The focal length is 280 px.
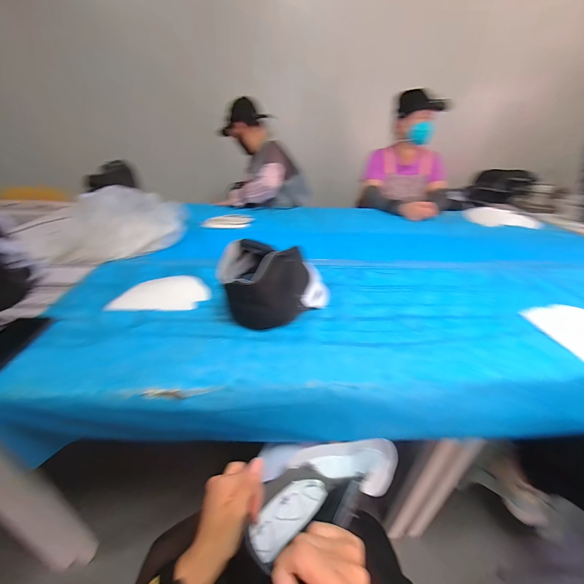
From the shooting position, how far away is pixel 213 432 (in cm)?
53.3

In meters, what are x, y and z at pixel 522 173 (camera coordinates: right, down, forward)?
(1.436, -0.734, 1.728)

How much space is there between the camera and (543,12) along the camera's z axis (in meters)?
1.698

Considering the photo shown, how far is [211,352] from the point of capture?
540 mm

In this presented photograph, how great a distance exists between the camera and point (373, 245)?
1068mm

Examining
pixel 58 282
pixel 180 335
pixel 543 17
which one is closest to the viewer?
pixel 180 335

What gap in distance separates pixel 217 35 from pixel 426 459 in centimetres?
167.0

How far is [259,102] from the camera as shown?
143.9cm

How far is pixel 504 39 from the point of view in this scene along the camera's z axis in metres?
1.798

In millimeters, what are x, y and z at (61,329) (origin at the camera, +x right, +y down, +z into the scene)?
(-494, 81, 595)

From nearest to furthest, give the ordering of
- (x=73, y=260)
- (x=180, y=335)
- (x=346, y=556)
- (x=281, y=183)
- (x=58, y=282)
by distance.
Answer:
(x=346, y=556)
(x=180, y=335)
(x=58, y=282)
(x=73, y=260)
(x=281, y=183)

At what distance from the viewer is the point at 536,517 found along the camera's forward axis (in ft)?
2.804

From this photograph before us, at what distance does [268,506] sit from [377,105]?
188.1cm

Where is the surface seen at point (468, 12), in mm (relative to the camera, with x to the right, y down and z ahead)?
(1096, -1742, 1730)

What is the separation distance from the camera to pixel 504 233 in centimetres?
125.0

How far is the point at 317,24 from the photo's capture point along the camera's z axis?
51.93 inches

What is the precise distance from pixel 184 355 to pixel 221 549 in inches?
11.64

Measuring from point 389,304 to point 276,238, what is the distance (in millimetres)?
470

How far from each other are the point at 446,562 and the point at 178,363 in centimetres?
106.3

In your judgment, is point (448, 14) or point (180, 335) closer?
point (180, 335)

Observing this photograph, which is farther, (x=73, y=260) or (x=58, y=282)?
(x=73, y=260)

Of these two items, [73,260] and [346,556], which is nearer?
[346,556]

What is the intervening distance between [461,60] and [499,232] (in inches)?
56.81
